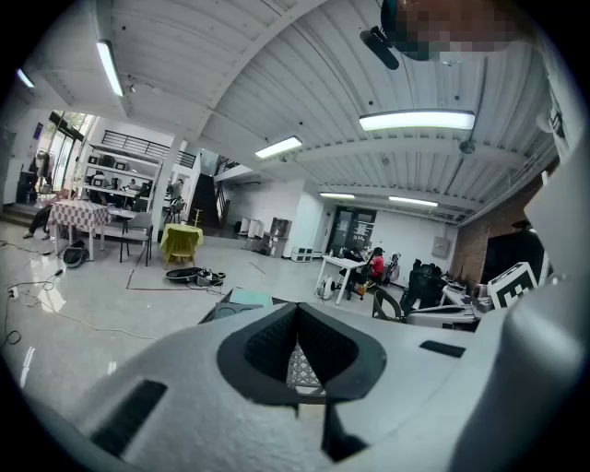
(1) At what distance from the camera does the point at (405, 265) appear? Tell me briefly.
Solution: Estimated at 13.6 feet.
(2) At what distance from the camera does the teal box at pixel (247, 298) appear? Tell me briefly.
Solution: Estimated at 2.5 feet.
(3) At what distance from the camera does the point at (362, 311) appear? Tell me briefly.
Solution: Estimated at 7.2 feet.
